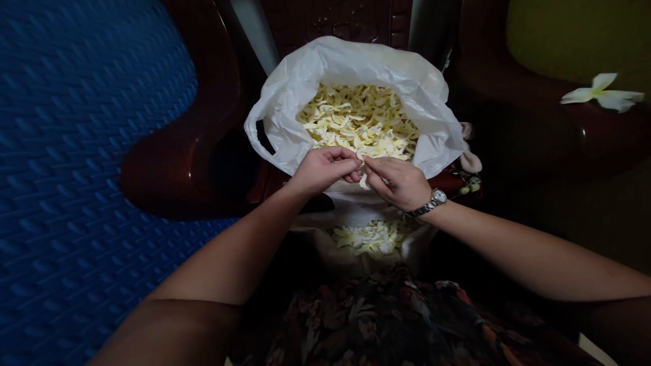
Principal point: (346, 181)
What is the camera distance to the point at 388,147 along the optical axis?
44.6 centimetres

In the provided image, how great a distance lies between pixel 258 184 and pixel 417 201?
439 mm

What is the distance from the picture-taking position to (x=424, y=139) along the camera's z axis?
0.407 meters

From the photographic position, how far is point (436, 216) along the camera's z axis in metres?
0.227

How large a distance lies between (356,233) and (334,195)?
0.225 metres

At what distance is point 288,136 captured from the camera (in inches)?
15.44

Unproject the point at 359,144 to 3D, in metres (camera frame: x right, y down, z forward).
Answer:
(0.040, -0.147, 0.482)

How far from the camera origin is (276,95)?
0.367m

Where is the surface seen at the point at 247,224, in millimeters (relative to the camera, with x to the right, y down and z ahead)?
(-132, 77, 216)

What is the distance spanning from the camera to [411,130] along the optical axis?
49.7cm

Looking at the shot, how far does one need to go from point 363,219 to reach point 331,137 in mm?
326

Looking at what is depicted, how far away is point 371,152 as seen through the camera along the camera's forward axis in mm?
447

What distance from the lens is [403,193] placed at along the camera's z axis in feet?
0.704

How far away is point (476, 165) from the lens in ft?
1.315

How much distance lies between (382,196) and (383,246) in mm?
324

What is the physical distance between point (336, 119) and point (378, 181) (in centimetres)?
35.3

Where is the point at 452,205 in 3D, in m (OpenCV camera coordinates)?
(0.152, 0.046, 0.232)

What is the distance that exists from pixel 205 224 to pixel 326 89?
558 millimetres
